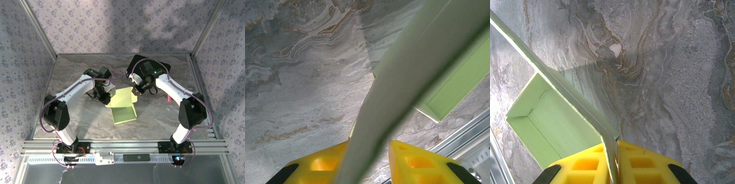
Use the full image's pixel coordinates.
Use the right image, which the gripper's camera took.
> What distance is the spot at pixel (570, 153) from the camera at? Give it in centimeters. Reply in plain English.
The distance from the camera to the spot at pixel (570, 153) is 23.3 centimeters.
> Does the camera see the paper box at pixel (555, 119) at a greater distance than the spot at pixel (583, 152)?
yes
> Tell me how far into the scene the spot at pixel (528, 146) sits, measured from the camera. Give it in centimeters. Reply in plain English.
Looking through the camera, the spot at pixel (528, 146) is about 21.7 centimeters away.
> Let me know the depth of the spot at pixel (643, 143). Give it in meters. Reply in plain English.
The estimated depth of the spot at pixel (643, 143) from the camera is 0.211 meters.
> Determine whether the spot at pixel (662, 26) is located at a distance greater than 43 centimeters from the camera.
no
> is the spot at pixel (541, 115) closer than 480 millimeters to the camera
yes
